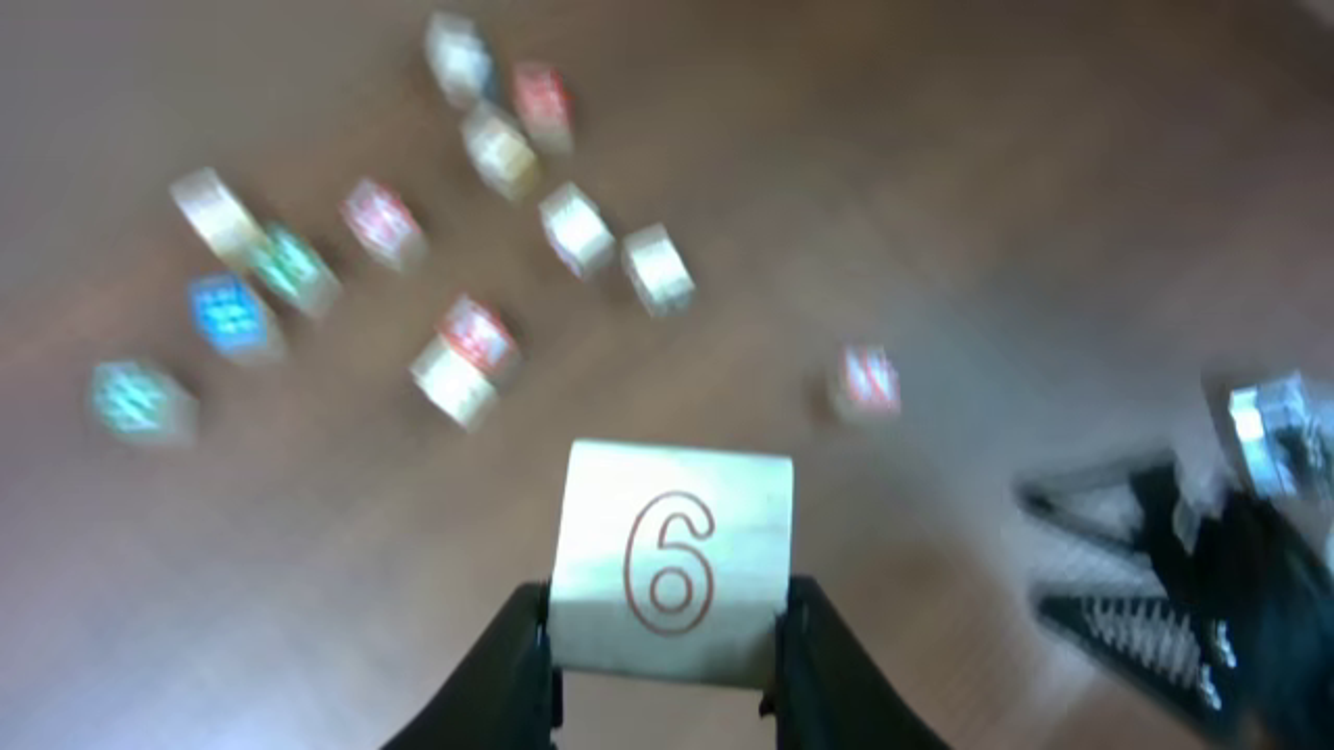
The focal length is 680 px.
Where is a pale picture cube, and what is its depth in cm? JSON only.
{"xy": [230, 230], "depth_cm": 42.5}
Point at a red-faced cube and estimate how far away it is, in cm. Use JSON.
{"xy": [538, 90], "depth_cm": 47.1}
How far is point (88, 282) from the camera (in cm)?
43.7
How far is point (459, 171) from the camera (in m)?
0.48
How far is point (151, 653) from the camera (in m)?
0.38
